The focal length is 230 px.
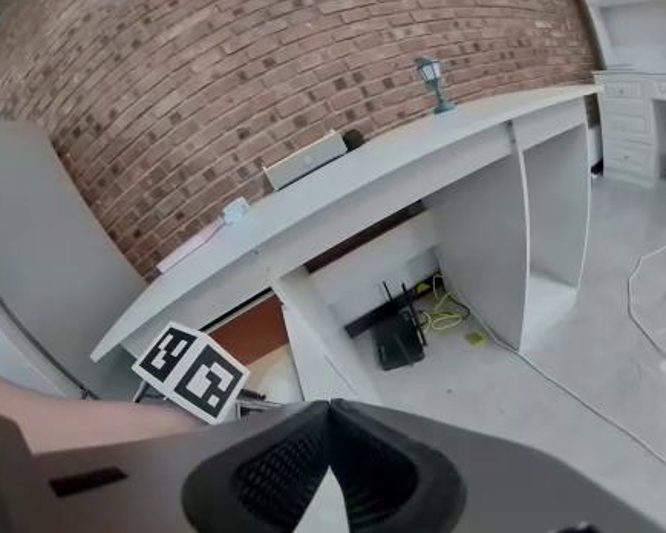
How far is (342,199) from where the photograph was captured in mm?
336

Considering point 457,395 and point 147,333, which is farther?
point 457,395

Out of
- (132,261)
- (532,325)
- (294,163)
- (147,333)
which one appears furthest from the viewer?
(132,261)

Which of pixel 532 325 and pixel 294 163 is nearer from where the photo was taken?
pixel 294 163

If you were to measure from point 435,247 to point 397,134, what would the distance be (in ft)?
1.66

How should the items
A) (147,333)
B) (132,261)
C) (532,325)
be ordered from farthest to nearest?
(132,261) > (532,325) > (147,333)

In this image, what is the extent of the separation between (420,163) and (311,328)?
0.34 m

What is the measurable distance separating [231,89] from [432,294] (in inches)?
46.05

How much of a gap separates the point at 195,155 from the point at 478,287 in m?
1.09

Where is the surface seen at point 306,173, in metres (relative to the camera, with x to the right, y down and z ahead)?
(-0.073, -0.266, 0.645)

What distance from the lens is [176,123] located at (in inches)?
25.18

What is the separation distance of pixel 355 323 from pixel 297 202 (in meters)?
0.82

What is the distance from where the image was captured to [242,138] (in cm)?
72.0

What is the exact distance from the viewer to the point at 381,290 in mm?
1017

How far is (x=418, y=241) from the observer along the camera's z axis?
0.87 meters

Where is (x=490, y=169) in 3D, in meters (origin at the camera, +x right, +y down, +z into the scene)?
(0.351, -0.224, 0.450)

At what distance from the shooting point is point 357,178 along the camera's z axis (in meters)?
0.29

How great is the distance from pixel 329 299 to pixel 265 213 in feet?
1.78

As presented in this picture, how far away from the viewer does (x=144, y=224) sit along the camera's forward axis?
0.72m

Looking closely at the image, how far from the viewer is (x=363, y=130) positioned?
2.652 feet

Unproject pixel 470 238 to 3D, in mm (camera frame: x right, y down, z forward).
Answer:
(428, -94, 665)

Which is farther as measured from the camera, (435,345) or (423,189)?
(435,345)

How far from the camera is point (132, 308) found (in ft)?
1.27
